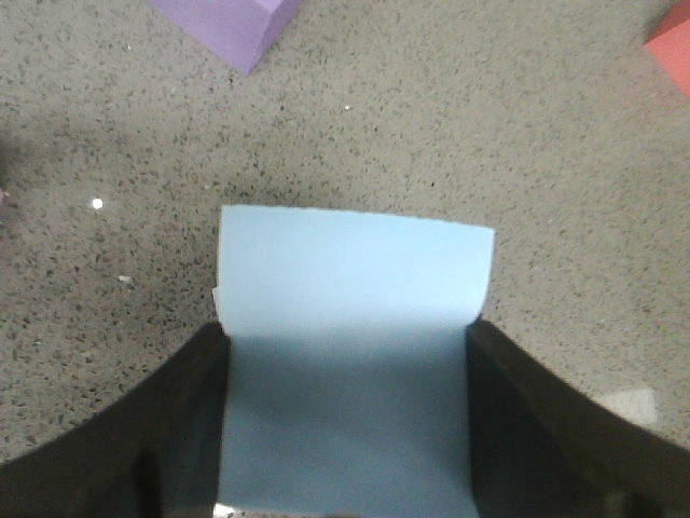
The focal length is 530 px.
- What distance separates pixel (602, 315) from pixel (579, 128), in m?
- 0.13 meters
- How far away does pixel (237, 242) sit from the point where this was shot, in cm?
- 11 centimeters
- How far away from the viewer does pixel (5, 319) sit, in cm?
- 22 centimeters
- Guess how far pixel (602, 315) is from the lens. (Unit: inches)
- 13 inches
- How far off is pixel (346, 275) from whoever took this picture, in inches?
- 4 inches
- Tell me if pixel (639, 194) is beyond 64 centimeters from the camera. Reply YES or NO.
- NO
